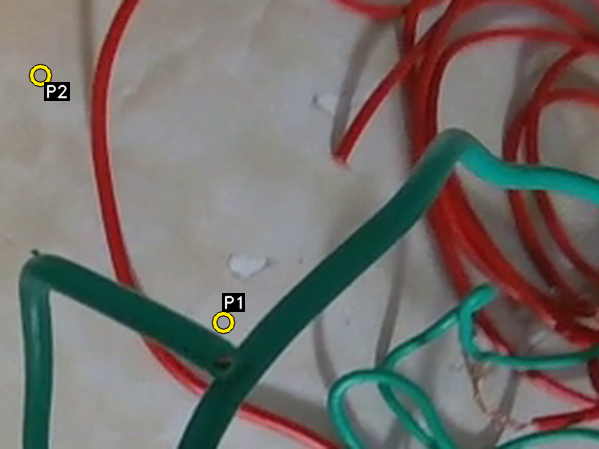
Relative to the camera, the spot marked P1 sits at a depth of 195mm.
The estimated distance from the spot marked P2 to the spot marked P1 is 66mm.
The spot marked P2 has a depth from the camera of 192mm.
